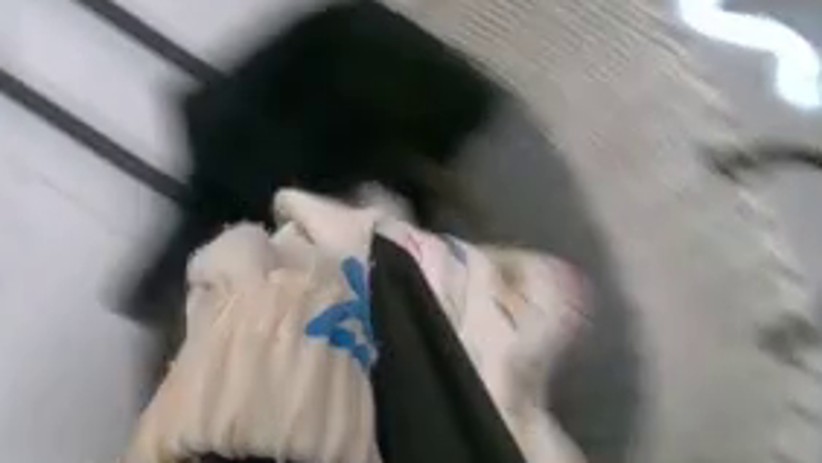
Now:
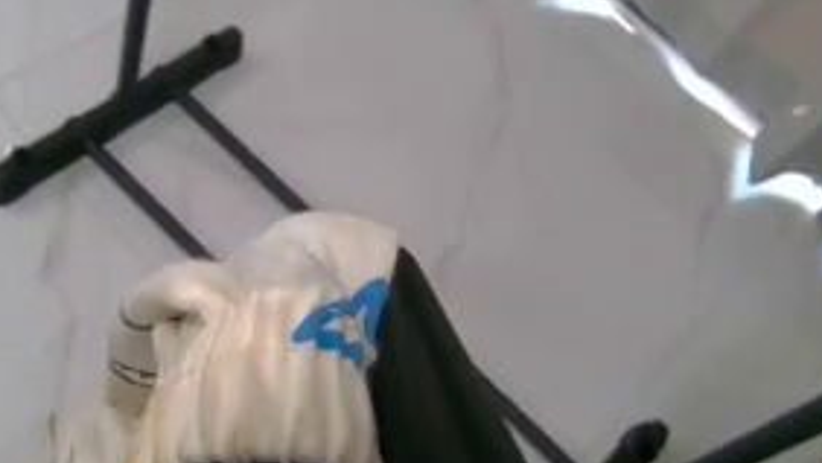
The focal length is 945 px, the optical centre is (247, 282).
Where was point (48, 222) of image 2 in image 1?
out of view
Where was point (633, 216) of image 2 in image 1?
out of view
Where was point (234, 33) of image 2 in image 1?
out of view
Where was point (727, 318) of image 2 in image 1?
out of view
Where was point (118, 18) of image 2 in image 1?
out of view
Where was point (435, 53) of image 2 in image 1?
out of view
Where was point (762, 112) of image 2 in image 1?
out of view
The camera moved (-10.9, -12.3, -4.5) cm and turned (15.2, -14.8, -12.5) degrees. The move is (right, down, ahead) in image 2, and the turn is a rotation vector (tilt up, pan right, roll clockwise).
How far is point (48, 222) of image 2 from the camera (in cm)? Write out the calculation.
In image 1: out of view, so can't triangulate
Estimated depth: about 107.0 cm
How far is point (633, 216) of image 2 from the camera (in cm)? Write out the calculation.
In image 1: out of view, so can't triangulate
Estimated depth: about 126.9 cm
